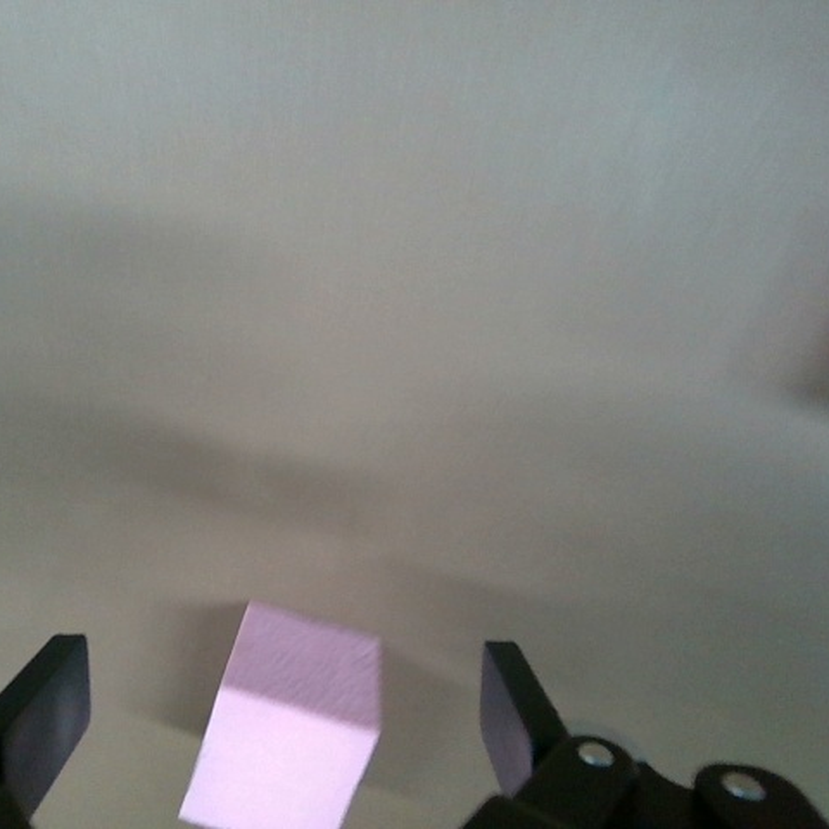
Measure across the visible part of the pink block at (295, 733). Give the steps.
Actual size ≈ 5.8 cm
Endpoints: (213, 708), (370, 757)
Size in the image = √((370 − 213)² + (757 − 708)²) = 164 px
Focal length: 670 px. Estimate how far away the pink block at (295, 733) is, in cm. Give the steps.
Distance = focal length × actual size ÷ size in the image = 670 × 5.8 ÷ 164 = 23.7 cm
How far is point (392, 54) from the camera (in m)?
0.21
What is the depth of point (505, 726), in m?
0.13
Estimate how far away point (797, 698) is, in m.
0.28
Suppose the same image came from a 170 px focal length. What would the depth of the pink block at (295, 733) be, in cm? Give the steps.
Distance = focal length × actual size ÷ size in the image = 170 × 5.8 ÷ 164 = 6.0 cm
